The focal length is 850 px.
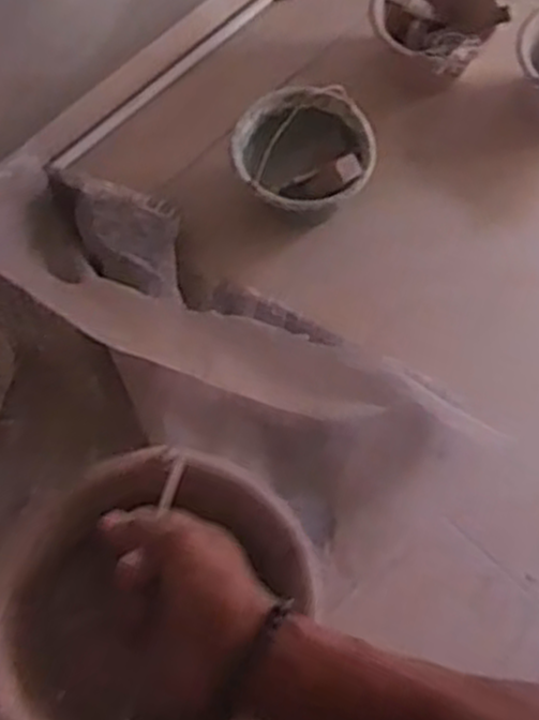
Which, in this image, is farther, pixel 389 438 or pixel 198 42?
pixel 198 42

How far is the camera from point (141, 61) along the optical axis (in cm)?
162.0

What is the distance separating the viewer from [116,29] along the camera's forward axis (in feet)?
4.98

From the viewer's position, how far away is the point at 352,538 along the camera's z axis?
53.16 inches

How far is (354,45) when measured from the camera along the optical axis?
5.304ft

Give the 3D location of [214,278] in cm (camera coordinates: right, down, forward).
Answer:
(-9.5, -14.4, 149.0)

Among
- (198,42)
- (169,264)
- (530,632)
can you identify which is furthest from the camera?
(198,42)

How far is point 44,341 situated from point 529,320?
845 mm

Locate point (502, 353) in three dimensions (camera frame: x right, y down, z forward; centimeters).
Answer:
(41.0, -1.3, 148.7)

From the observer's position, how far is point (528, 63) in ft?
4.91

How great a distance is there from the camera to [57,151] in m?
1.58

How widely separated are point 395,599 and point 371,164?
0.71m

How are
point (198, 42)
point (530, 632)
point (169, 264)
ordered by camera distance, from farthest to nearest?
point (198, 42) > point (169, 264) > point (530, 632)

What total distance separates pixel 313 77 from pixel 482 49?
13.21 inches

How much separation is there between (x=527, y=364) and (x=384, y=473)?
0.34 metres

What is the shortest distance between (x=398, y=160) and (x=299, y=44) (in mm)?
400

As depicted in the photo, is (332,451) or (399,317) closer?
(332,451)

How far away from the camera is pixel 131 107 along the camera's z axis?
1657 millimetres

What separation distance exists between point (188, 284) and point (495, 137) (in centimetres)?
65.1

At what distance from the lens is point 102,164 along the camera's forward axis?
165.9 centimetres

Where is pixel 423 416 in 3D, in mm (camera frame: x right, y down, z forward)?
(242, 87, 1335)

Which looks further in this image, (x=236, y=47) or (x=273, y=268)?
(x=236, y=47)

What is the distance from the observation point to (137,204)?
1.46 metres
